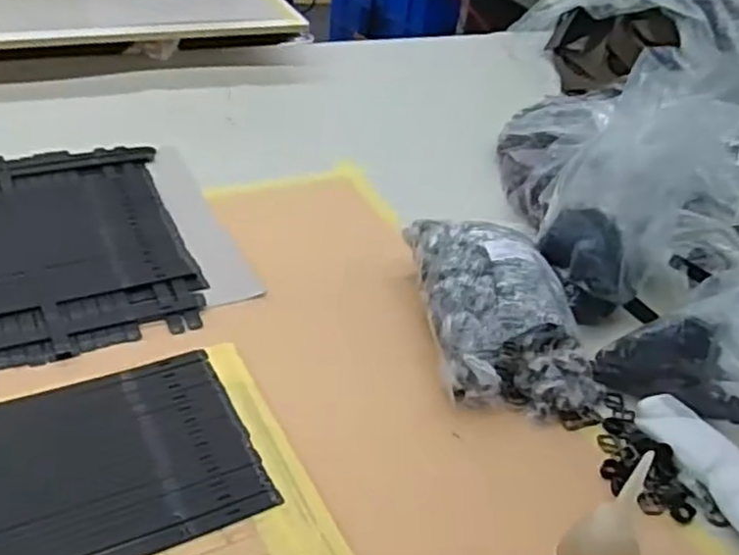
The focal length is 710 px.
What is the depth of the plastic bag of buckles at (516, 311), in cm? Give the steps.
Edge pixels: (406, 229), (599, 419)
Real span ≈ 29.7 cm
Span in the image = √((599 - 406)² + (419 - 229)²) = 271 px
Depth = focal length · real span / span in the image = 710 · 29.7 / 271 = 77.8 cm
